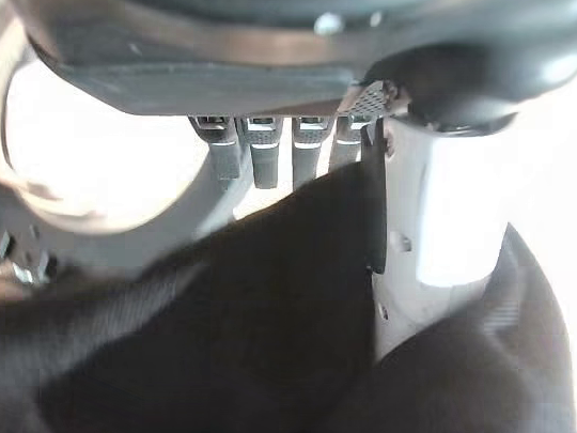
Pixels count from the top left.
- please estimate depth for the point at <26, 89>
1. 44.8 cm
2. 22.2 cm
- 1
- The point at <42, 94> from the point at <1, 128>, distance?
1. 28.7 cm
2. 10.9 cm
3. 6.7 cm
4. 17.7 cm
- 3
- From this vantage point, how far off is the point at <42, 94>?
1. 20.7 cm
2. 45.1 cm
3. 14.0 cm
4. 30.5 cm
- 2
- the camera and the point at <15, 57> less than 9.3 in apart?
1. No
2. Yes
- 1
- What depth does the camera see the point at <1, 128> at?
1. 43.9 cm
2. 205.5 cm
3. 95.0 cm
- 1
